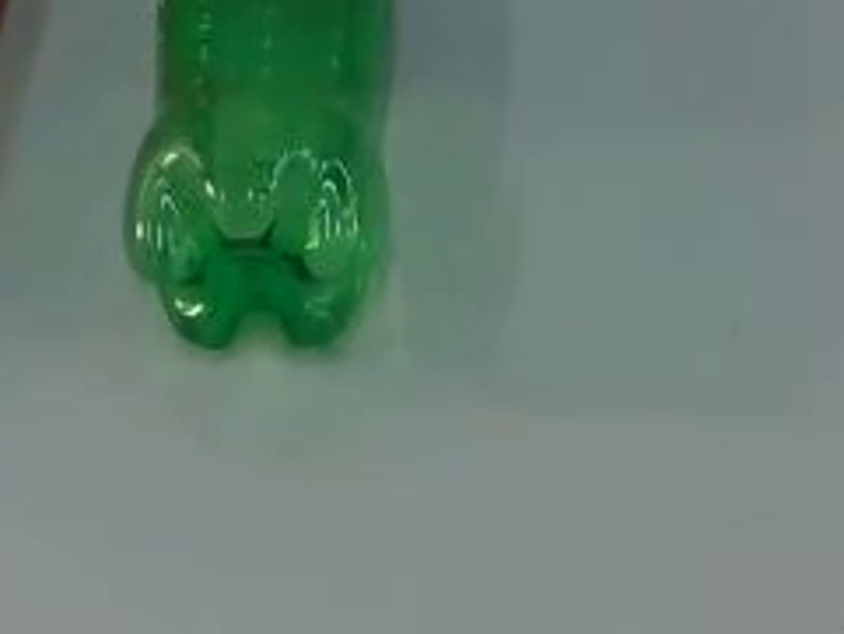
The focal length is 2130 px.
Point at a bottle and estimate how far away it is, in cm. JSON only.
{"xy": [260, 201], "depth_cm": 48.0}
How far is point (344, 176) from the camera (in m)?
0.490
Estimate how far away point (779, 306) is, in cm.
51.1
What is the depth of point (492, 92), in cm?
56.6
